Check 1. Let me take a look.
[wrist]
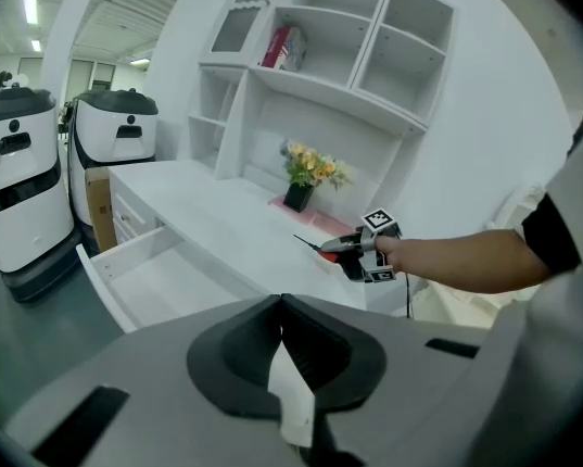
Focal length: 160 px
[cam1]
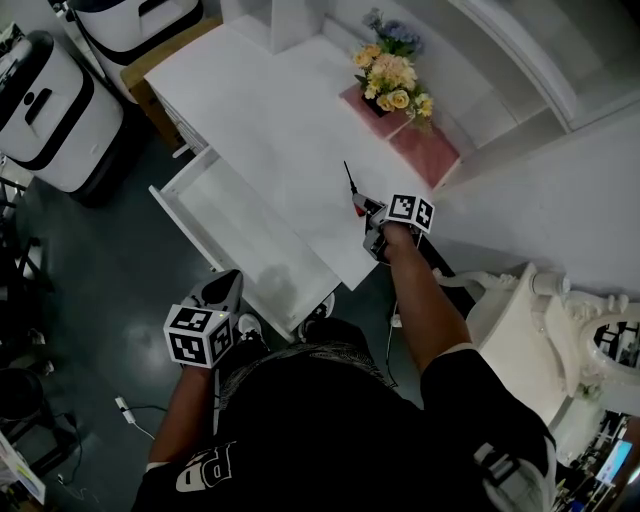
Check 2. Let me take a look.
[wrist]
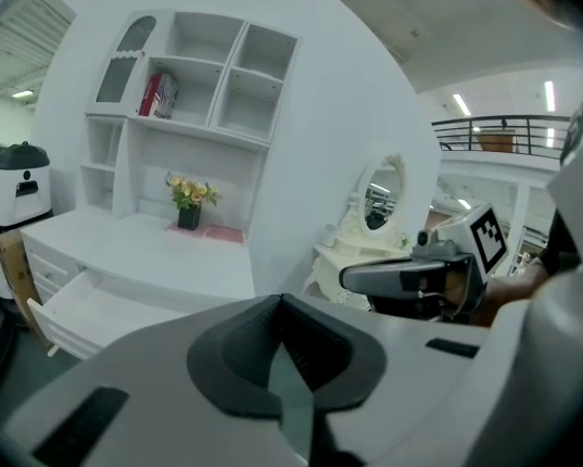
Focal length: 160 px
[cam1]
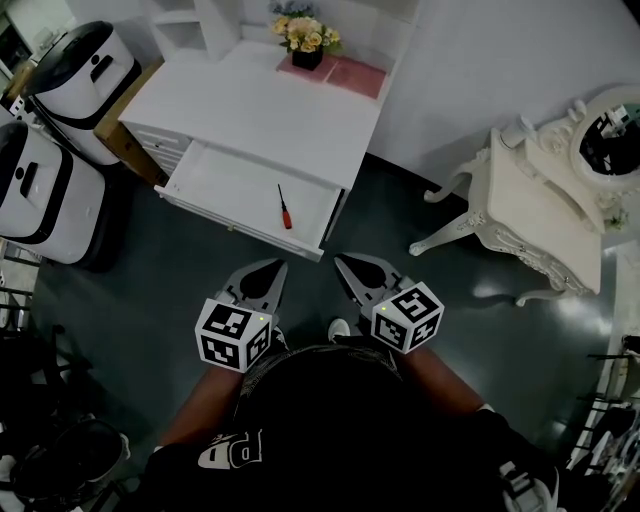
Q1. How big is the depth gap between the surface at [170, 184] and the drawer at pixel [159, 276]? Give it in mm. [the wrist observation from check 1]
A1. Depth difference is 149 millimeters.

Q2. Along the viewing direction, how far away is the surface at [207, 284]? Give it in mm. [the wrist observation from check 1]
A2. Approximately 421 millimeters.

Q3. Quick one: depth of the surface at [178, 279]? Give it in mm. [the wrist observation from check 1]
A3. The surface at [178, 279] sits about 386 millimeters away.

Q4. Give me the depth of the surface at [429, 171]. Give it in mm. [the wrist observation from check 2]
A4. Depth: 1437 millimeters.

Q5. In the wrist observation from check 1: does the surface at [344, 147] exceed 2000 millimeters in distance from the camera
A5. Nope

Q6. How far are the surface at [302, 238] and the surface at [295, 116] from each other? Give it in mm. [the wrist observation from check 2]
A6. approx 832 millimeters

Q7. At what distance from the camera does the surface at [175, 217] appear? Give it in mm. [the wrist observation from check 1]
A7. About 384 millimeters from the camera.

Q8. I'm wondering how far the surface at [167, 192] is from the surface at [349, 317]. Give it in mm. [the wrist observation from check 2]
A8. Close to 1102 millimeters.

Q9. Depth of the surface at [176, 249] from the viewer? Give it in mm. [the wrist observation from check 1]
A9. It's roughly 457 millimeters from the lens.

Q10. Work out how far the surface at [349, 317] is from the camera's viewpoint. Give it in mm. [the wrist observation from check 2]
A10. Estimated at 78 millimeters.

